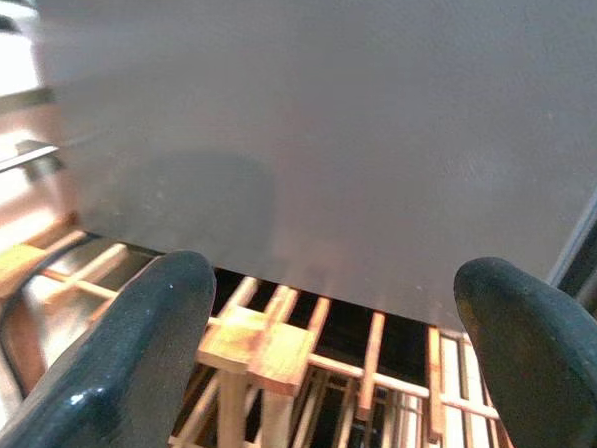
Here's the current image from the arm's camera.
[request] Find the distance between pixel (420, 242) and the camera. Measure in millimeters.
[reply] Roughly 284mm
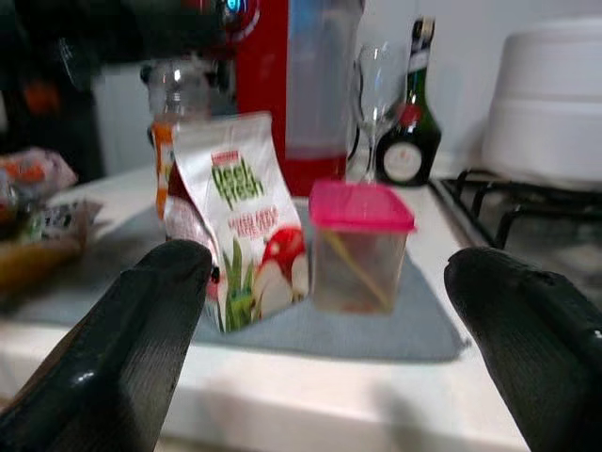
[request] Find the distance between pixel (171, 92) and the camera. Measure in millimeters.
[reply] Roughly 351mm
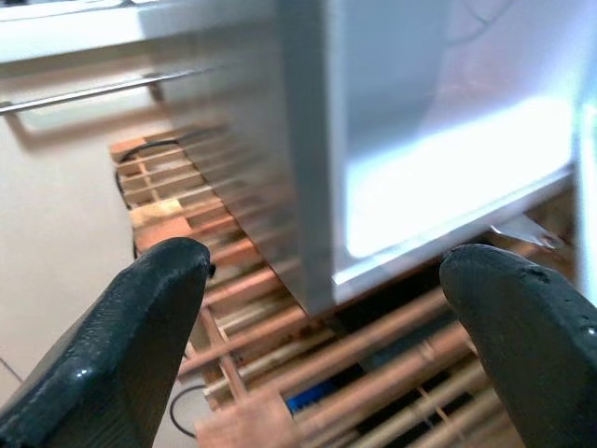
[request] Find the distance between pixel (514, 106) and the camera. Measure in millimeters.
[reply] Roughly 424mm
